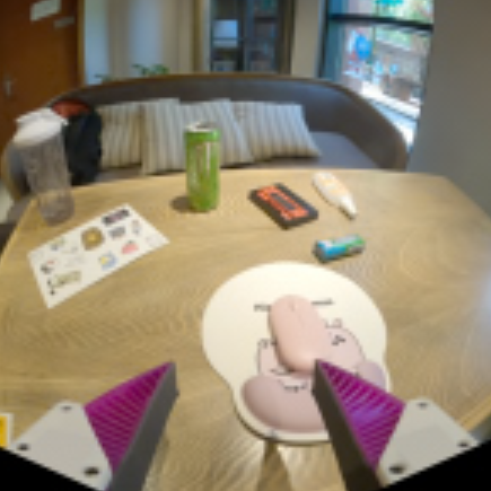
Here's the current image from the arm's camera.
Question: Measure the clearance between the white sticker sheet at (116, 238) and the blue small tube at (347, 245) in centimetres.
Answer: 23

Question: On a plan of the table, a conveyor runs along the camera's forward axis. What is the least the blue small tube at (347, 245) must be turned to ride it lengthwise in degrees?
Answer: 72

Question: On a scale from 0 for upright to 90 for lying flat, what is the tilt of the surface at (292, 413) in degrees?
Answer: 76

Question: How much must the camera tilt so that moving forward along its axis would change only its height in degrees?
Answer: 50

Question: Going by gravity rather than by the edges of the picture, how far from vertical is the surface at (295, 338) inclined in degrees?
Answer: 89

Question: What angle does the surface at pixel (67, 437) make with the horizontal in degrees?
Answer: 39

